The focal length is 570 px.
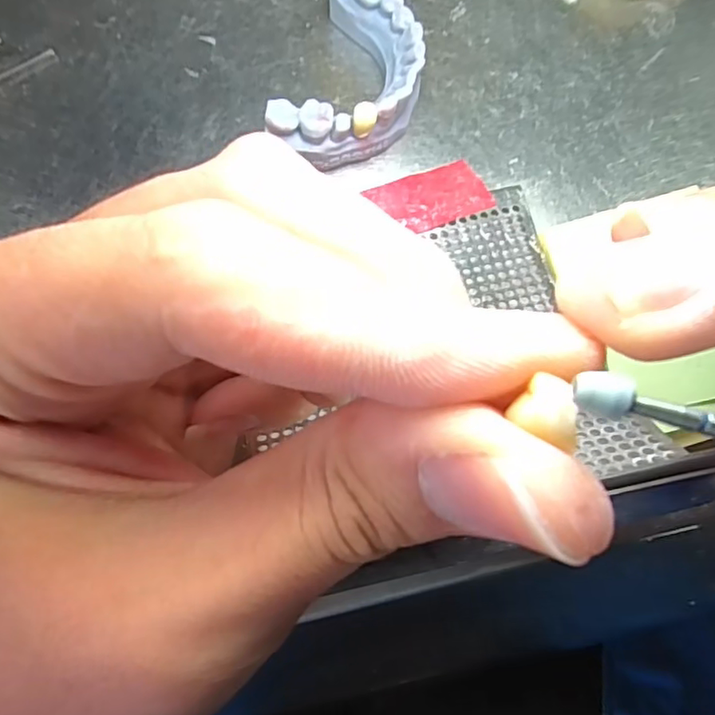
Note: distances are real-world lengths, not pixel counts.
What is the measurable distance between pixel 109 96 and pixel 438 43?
0.111 m

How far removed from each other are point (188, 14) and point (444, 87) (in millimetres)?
90

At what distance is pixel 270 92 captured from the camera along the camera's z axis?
200 millimetres

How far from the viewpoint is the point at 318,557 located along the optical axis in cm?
7.3

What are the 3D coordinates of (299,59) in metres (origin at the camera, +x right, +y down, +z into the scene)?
(-0.020, -0.098, 0.202)

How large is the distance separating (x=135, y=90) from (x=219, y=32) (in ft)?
0.114

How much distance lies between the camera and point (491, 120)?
200 millimetres

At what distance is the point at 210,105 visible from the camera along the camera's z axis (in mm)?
198

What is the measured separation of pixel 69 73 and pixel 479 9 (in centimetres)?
14.0

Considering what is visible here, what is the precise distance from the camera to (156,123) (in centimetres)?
19.6

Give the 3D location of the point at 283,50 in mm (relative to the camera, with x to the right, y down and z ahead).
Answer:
(-25, -102, 203)

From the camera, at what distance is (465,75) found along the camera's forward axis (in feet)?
0.664

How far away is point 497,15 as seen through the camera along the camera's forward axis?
0.682 feet

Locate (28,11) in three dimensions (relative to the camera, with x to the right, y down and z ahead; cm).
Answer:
(-11.2, -11.5, 20.4)

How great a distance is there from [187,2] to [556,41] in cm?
12.6

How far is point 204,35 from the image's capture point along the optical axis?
0.665ft

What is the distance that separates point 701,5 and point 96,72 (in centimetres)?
20.8

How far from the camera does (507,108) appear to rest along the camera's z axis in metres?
0.201
